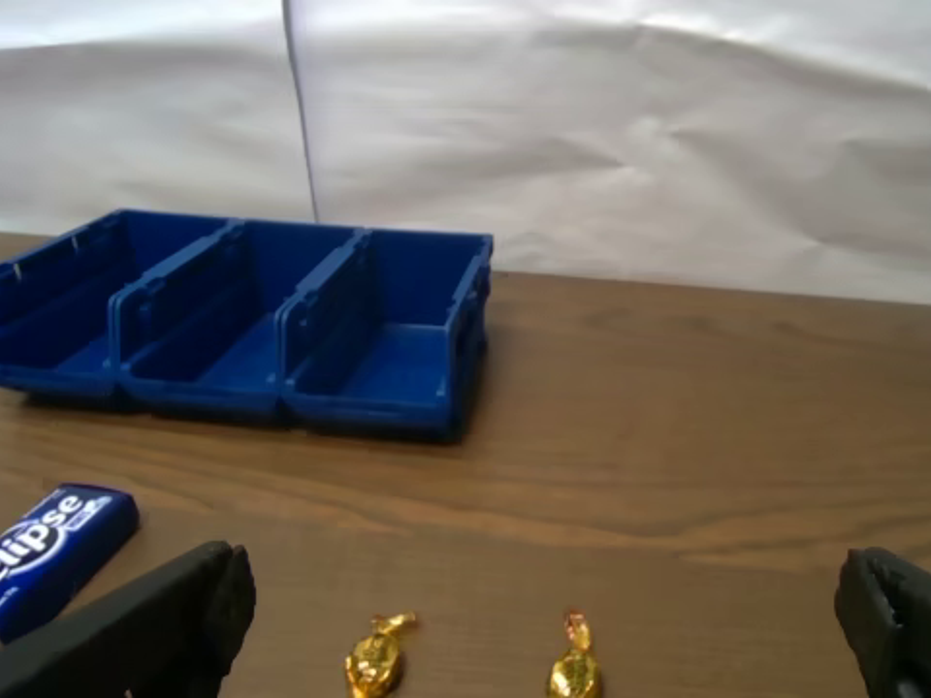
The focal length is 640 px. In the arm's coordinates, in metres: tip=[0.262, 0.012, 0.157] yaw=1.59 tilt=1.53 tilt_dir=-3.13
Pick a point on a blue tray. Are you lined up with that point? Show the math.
Blue tray: at (233, 318)
Going straight down, the gripper lands: below the image
Offset right in the image ≈ -0.235 m
Offset up in the image ≈ 0.341 m
Image right, in the arm's axes = (cos(yaw), sin(yaw)) = (cos(1.59), sin(1.59)) = (-0.019, 1.000)
Image up, in the arm's axes = (-sin(yaw), cos(yaw)) = (-1.000, -0.019)
Move = offset right × image right + offset up × image up = -0.235 × (-0.019, 1.000) + 0.341 × (-1.000, -0.019) = (-0.337, -0.241) m
Goal = tip + move = (0.262, 0.012) + (-0.337, -0.241) = (-0.075, -0.229) m
Length of the move = √((-0.337)² + (-0.241)²) = 0.414 m
Lined up (within 0.02 m)? 0.414 ≥ 0.02, so no
